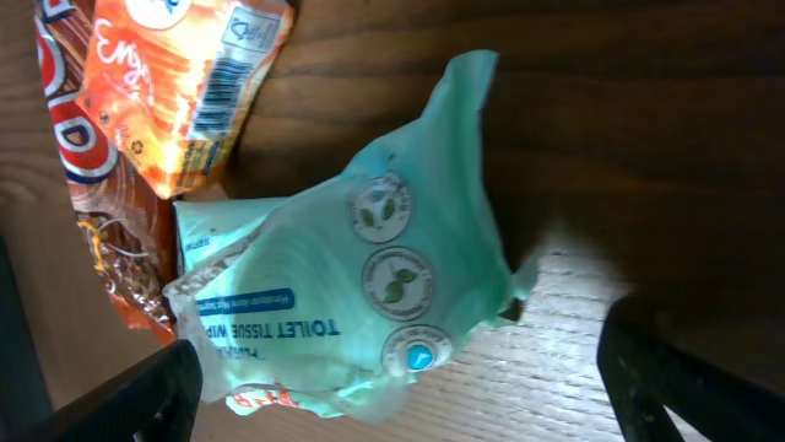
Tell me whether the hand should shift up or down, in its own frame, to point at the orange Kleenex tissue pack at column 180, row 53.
Up
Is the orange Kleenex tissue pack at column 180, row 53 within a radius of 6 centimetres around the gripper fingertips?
No
